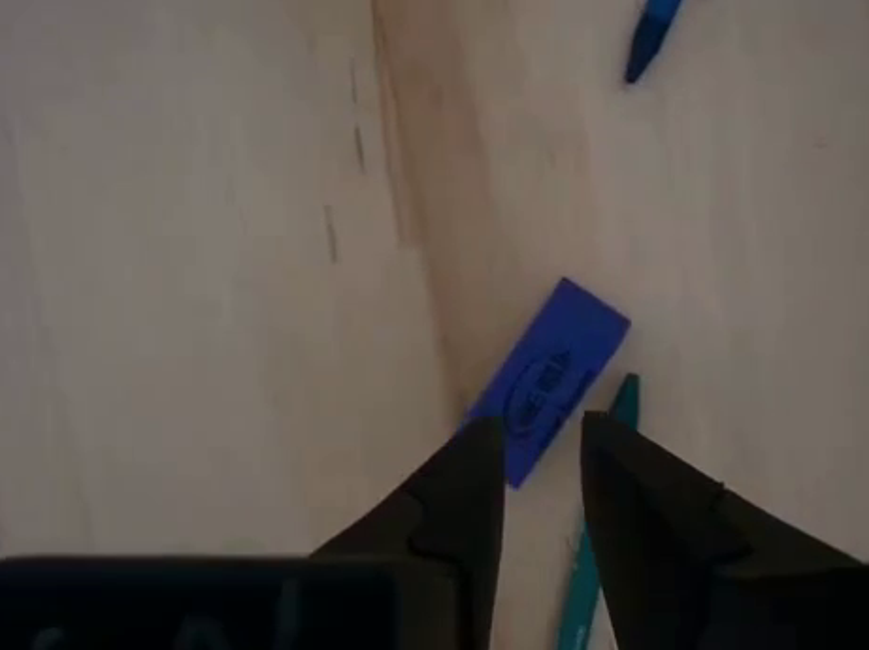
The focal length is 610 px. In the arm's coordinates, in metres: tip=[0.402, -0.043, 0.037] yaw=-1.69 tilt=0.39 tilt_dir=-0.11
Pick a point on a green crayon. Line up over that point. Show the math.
Green crayon: at (579, 605)
Spot straight below the gripper: (540, 424)
Error right in the picture ~ 0.011 m
Error up in the picture ~ -0.047 m
Picture right, in the arm's axes = (cos(yaw), sin(yaw)) = (cos(-1.69), sin(-1.69)) = (-0.119, -0.993)
Picture up, in the arm's axes = (-sin(yaw), cos(yaw)) = (0.993, -0.119)
Move = error right * picture right + error up * picture up = 0.011 * (-0.119, -0.993) + (-0.047) * (0.993, -0.119) = (-0.048, -0.005) m
Target = tip + move = (0.402, -0.043) + (-0.048, -0.005) = (0.354, -0.048) m
Distance to move = sqrt((-0.048)**2 + (-0.005)**2) = 0.048 m
Lined up before moving (within 0.02 m)? 0.048 >= 0.02, so no
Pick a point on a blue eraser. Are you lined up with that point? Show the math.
Blue eraser: at (549, 377)
Spot straight below the gripper: (540, 424)
Error right in the picture ~ 0.003 m
Error up in the picture ~ 0.011 m
Picture right, in the arm's axes = (cos(yaw), sin(yaw)) = (cos(-1.69), sin(-1.69)) = (-0.119, -0.993)
Picture up, in the arm's axes = (-sin(yaw), cos(yaw)) = (0.993, -0.119)
Move = error right * picture right + error up * picture up = 0.003 * (-0.119, -0.993) + 0.011 * (0.993, -0.119) = (0.011, -0.004) m
Target = tip + move = (0.402, -0.043) + (0.011, -0.004) = (0.413, -0.047) m
Distance to move = sqrt(0.011**2 + (-0.004)**2) = 0.012 m
Lined up (within 0.02 m)? 0.012 < 0.02, so yes
